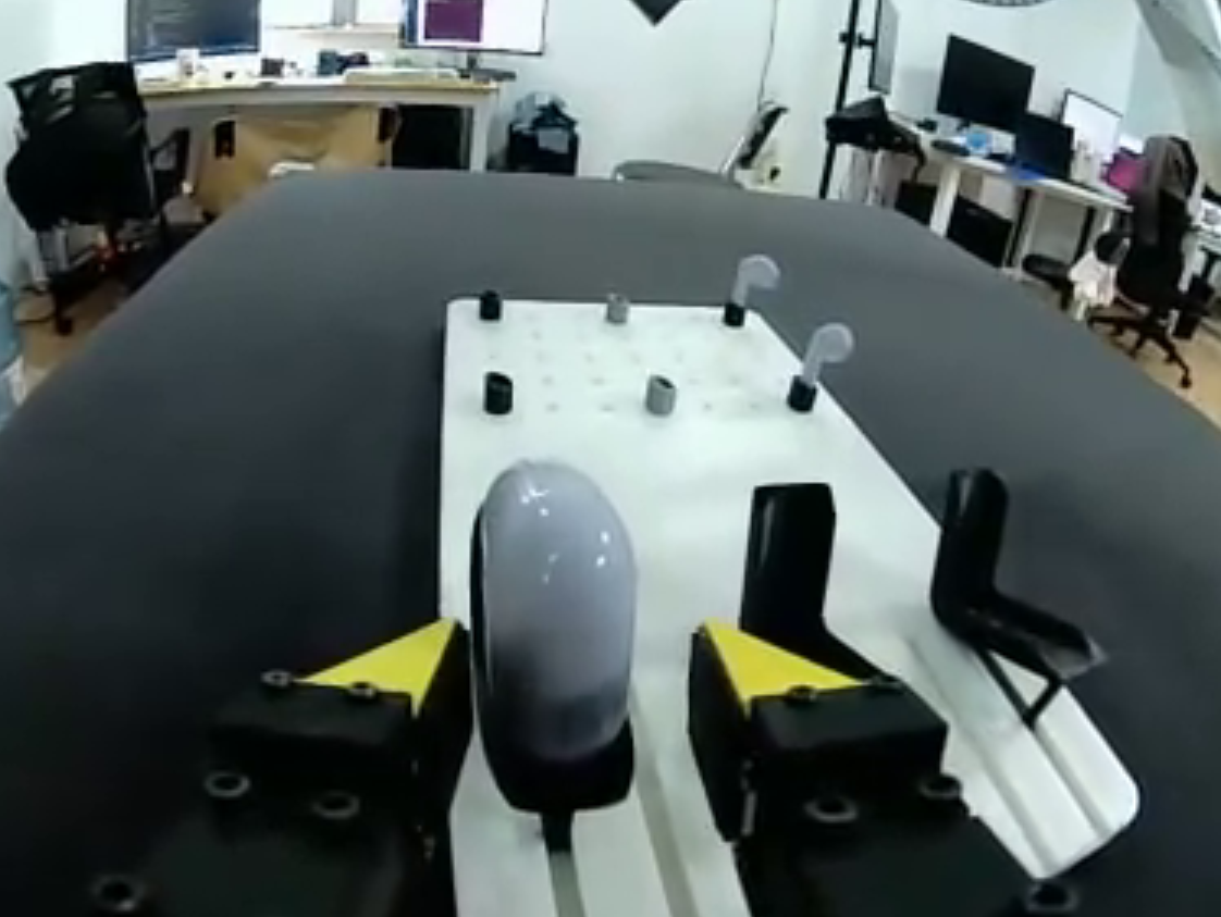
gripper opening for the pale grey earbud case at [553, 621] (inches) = 1
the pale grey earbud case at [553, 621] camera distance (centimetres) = 10
